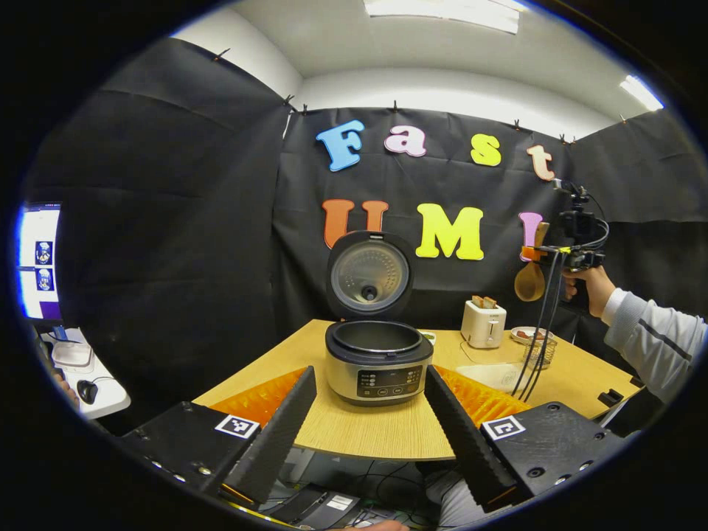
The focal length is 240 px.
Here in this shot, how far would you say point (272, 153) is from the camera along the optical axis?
105.3 cm

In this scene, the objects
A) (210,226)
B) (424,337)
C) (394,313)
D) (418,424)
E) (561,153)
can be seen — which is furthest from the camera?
(561,153)

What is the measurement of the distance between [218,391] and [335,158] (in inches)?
48.31

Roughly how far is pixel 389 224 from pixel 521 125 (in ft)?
4.074

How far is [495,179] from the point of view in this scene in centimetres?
101.5

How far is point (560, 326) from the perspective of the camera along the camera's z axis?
911 millimetres

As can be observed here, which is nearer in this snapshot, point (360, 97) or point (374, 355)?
point (374, 355)

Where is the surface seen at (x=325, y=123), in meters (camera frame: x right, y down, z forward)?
(-0.194, -0.942, 1.136)

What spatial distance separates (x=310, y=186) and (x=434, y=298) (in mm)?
887

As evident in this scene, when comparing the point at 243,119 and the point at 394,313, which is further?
the point at 243,119

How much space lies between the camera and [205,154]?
71.4 cm

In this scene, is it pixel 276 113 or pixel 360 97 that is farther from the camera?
pixel 360 97

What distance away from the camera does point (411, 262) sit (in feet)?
1.825

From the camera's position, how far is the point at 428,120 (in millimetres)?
1049

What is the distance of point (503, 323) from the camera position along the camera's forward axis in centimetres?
65.9

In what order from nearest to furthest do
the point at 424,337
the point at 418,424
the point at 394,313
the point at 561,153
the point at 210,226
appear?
the point at 418,424 → the point at 424,337 → the point at 394,313 → the point at 210,226 → the point at 561,153

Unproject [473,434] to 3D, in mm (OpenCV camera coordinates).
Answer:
(45, 77, 60)

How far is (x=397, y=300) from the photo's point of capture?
569mm

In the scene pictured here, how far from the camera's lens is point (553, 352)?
444 millimetres

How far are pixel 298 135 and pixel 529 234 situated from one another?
1.427 meters

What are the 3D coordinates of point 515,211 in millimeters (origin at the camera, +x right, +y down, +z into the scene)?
(844, -333, 992)

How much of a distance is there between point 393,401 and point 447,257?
0.839 meters

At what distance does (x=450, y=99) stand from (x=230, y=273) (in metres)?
1.691
